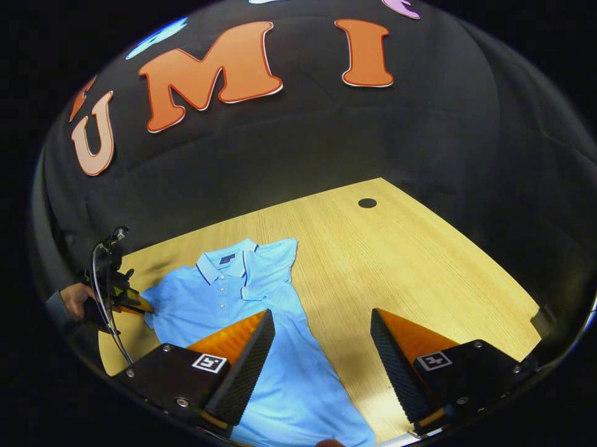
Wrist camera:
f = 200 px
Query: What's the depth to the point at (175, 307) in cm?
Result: I'd say 33.3 centimeters.
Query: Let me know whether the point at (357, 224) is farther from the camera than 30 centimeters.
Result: Yes.
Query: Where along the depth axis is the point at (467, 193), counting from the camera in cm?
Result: It's roughly 50.0 centimeters from the lens.
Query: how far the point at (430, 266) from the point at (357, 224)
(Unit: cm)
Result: Around 20.3 centimeters.
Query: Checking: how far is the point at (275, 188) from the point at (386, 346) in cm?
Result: They're about 53.2 centimeters apart.
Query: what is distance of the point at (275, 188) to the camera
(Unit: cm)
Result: About 56.8 centimeters.
